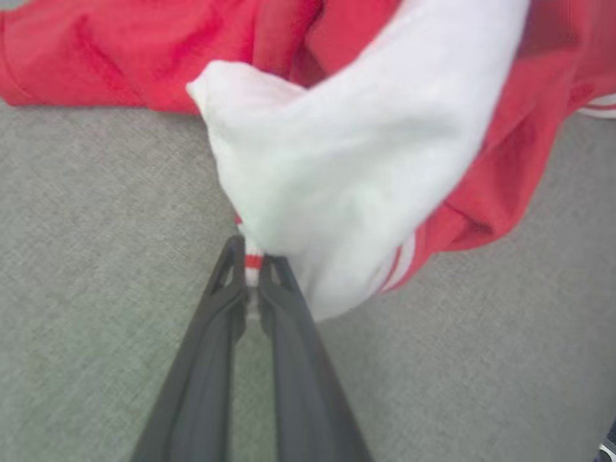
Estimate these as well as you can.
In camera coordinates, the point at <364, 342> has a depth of 5.3 inches.
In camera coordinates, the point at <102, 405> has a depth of 4.5 inches.
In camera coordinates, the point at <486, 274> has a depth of 5.8 inches.
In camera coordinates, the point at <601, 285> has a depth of 6.3 inches.
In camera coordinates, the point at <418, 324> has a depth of 5.5 inches.
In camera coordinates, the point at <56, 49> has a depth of 4.6 inches.
